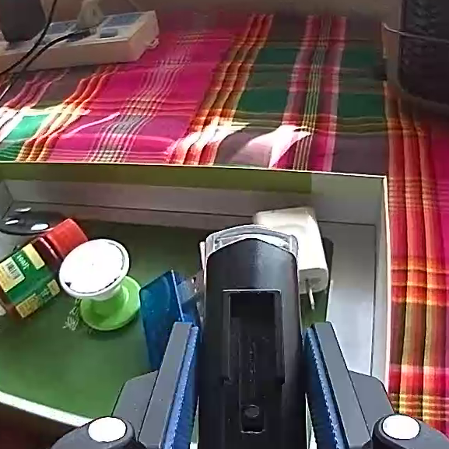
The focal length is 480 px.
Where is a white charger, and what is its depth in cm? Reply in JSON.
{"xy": [312, 265], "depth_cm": 21.7}
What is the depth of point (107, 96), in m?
0.394
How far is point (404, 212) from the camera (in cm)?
26.5
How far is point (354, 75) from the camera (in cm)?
38.2
